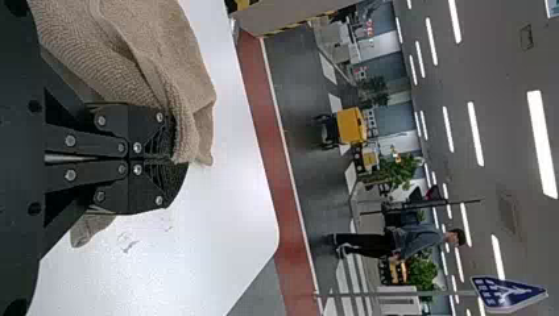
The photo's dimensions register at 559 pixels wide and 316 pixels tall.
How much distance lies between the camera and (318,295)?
303.2cm

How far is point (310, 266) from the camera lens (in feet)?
10.505

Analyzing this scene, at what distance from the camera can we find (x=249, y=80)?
8.611 ft

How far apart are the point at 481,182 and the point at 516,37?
132.38 inches

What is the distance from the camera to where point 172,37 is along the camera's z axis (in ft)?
1.093

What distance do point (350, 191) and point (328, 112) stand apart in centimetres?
200.8

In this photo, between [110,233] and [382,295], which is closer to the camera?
[110,233]

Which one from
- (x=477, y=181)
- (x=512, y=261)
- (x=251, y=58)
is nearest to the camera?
(x=251, y=58)

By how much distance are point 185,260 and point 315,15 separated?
276.2cm

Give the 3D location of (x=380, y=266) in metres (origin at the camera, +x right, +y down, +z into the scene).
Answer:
(2.886, 3.292, 8.522)

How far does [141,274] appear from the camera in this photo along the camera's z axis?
26.4cm

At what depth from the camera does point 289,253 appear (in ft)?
8.876

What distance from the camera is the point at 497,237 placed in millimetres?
5463

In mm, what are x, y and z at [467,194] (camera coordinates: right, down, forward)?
(4684, 957, 7250)

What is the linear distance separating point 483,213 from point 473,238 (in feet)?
5.236

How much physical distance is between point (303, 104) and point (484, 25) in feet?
9.646

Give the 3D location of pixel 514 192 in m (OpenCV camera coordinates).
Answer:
(3.520, 0.551, 4.320)

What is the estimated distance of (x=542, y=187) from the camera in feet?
11.439

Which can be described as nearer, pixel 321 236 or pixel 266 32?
pixel 266 32

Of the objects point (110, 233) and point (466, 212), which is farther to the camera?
point (466, 212)

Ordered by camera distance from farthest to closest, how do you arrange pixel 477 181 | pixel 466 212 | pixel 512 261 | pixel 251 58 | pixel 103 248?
pixel 466 212 > pixel 477 181 > pixel 512 261 > pixel 251 58 > pixel 103 248

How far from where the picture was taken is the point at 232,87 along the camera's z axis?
0.491 meters

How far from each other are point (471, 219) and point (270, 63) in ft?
22.632
